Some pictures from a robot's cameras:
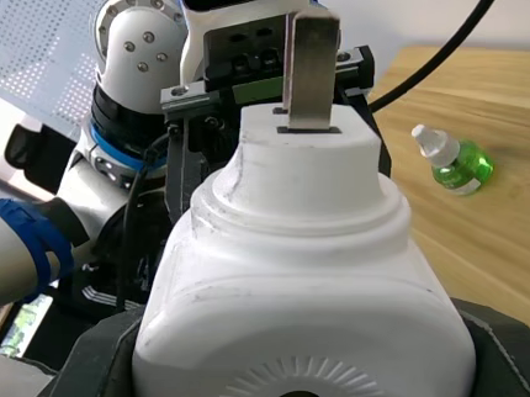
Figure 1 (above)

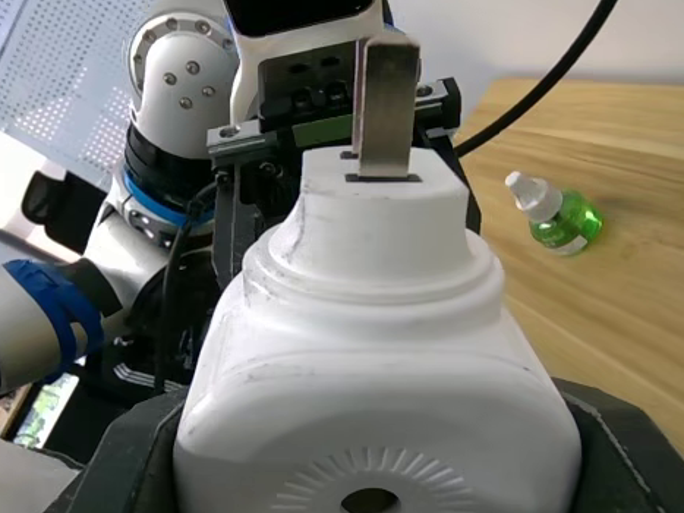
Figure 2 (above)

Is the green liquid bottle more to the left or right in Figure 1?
right

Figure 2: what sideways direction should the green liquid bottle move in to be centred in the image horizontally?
left

